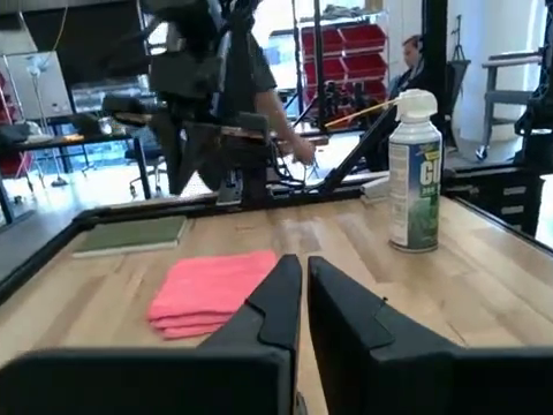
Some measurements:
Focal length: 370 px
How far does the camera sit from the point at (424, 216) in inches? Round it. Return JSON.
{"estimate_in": 20}

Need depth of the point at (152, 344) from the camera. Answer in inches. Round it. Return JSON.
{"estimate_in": 15}

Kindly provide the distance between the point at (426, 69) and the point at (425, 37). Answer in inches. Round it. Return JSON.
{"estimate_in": 2}

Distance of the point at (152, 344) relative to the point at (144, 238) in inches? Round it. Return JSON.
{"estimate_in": 12}

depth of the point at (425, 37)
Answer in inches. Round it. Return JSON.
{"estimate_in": 26}

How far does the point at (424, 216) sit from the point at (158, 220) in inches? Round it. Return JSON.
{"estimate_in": 19}

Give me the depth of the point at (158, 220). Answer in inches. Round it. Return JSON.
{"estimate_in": 29}

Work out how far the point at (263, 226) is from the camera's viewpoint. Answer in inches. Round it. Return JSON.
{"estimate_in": 26}

